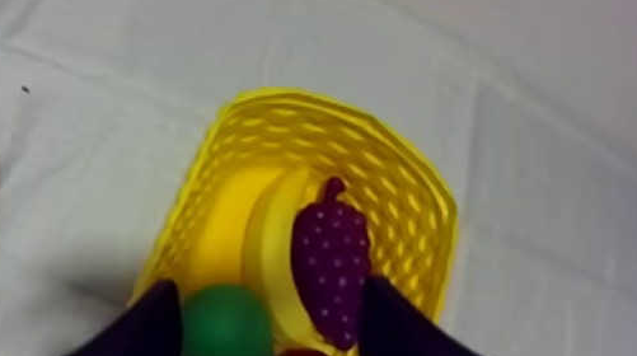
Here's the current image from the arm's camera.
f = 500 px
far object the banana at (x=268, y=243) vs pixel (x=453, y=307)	pixel (x=453, y=307)
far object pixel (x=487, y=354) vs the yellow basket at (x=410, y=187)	pixel (x=487, y=354)
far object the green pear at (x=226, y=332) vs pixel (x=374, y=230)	pixel (x=374, y=230)
